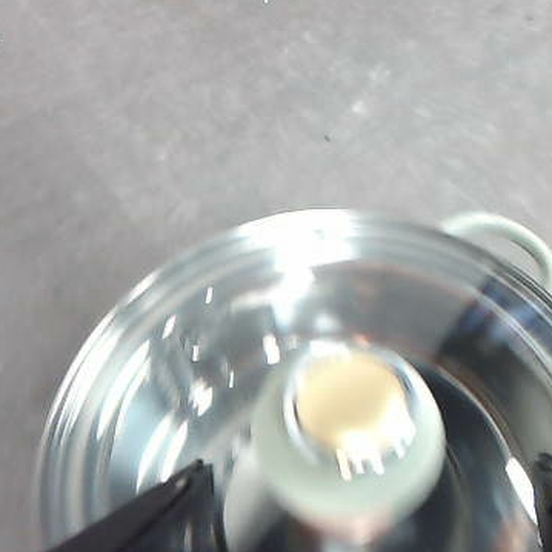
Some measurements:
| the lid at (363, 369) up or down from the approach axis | down |
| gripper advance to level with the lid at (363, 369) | 0.109 m |
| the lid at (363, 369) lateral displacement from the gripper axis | 0.003 m left |
